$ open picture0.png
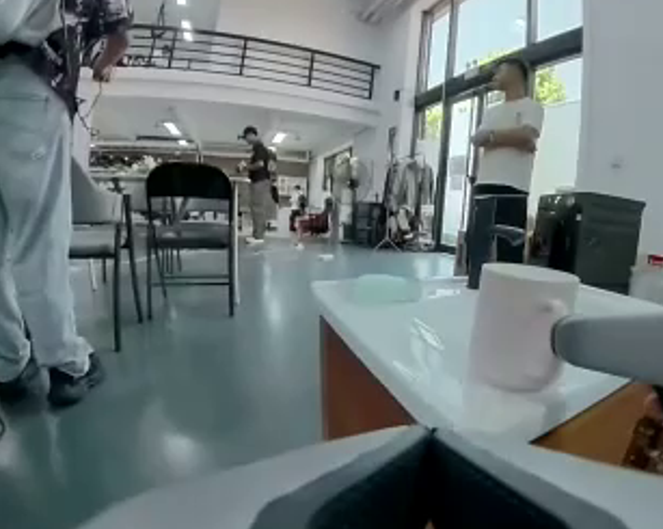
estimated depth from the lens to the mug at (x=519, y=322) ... 20 centimetres
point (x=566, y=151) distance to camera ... 259 centimetres
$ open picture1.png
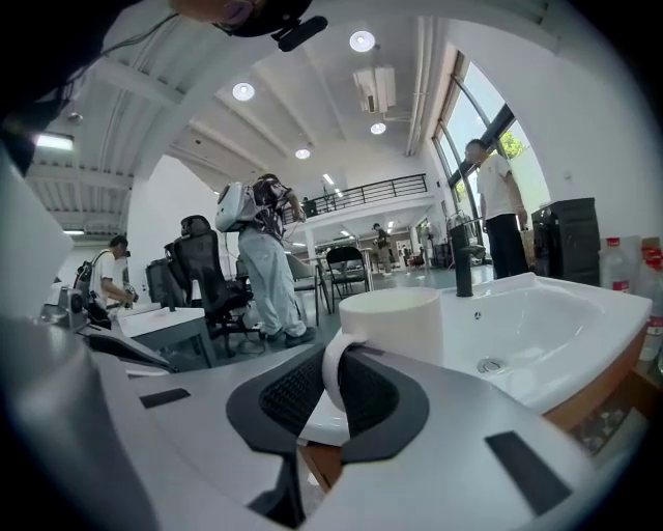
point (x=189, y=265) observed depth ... 97 centimetres
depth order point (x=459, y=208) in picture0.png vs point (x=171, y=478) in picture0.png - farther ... point (x=459, y=208) in picture0.png
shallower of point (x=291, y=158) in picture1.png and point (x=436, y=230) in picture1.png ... point (x=436, y=230) in picture1.png
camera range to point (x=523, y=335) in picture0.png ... 20 centimetres
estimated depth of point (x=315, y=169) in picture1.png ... 572 centimetres
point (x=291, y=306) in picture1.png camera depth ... 122 centimetres
